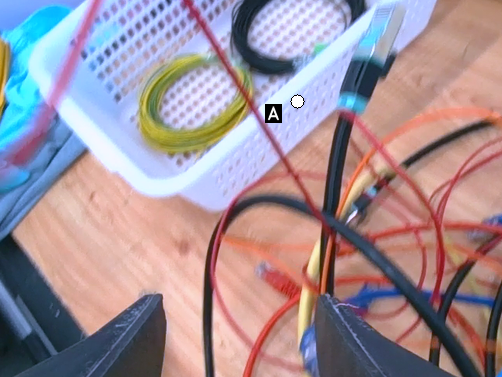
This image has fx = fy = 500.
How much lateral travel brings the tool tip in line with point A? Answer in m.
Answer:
Right: 0.045 meters
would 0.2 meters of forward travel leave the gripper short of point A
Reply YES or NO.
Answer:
YES
